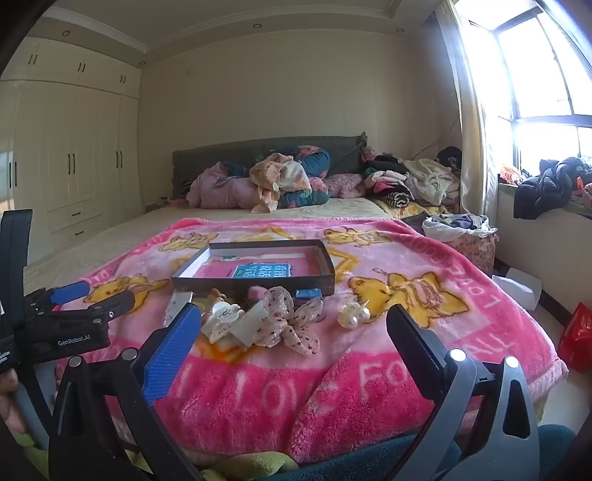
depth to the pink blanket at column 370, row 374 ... 212 mm.
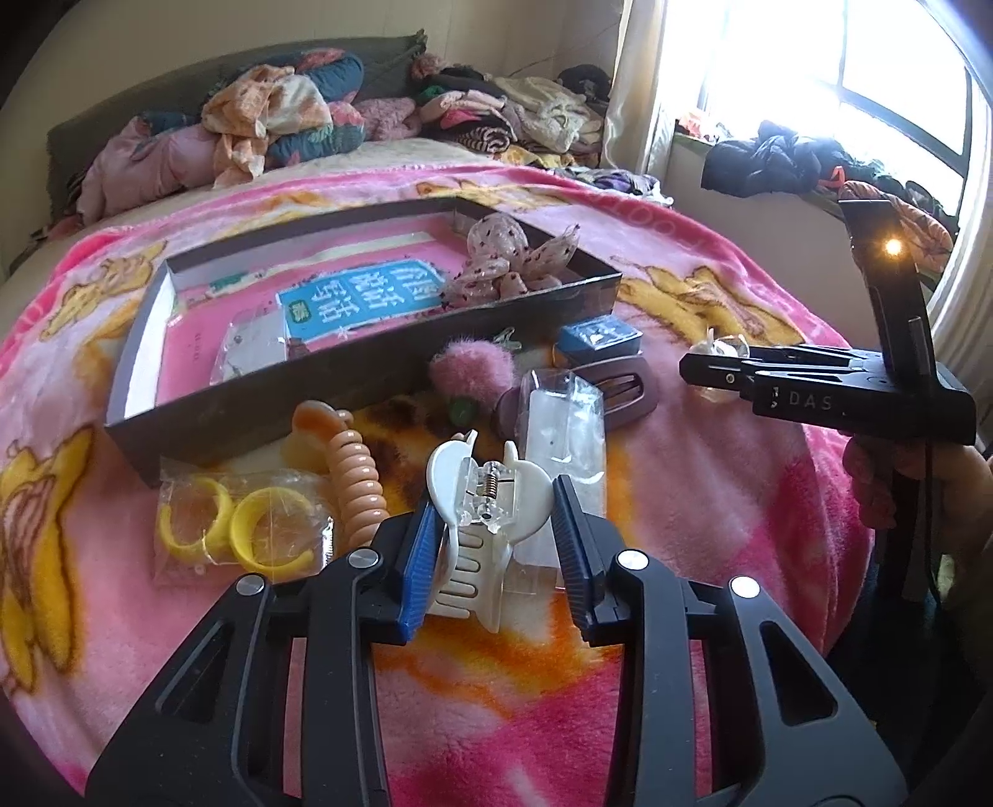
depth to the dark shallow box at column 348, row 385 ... 160 mm.
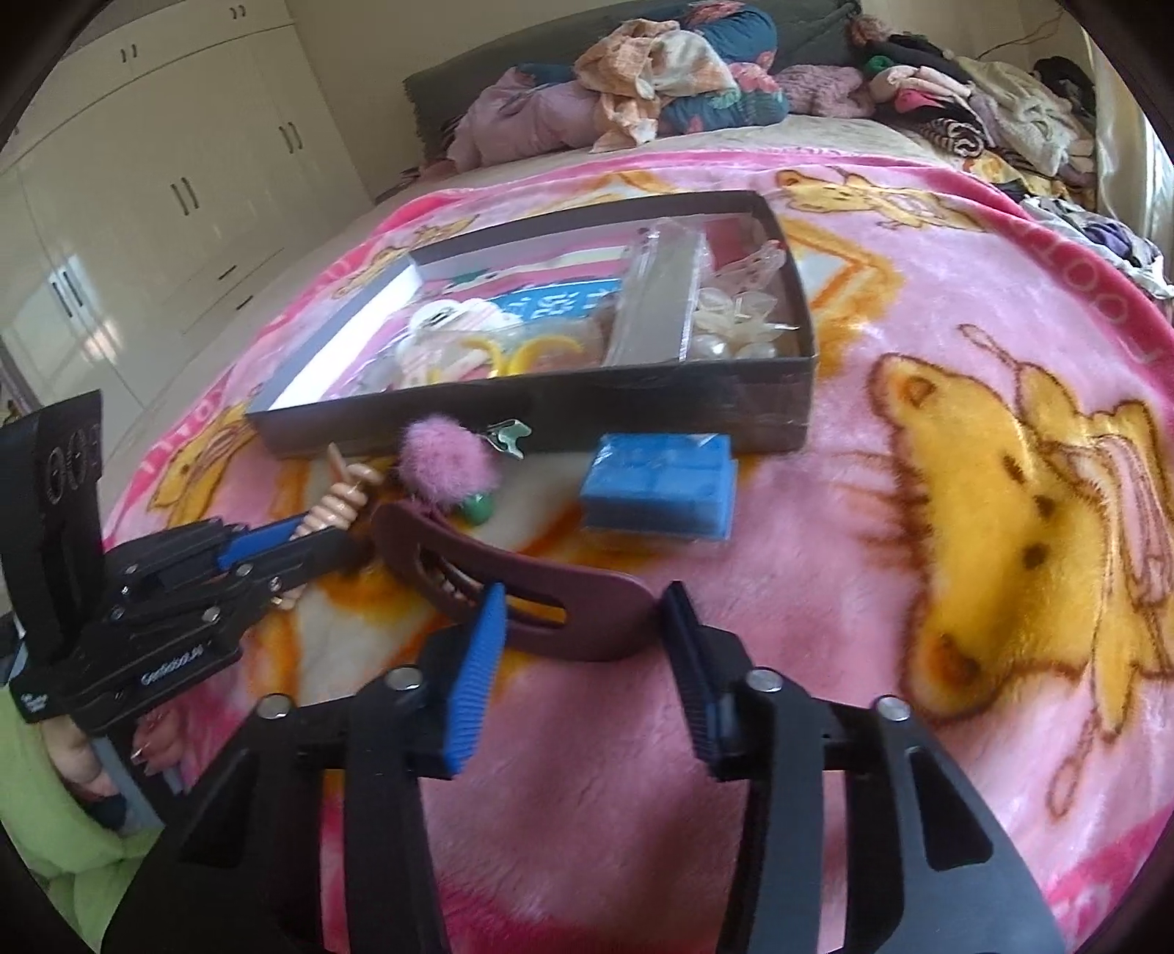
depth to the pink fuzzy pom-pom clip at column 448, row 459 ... 152 mm.
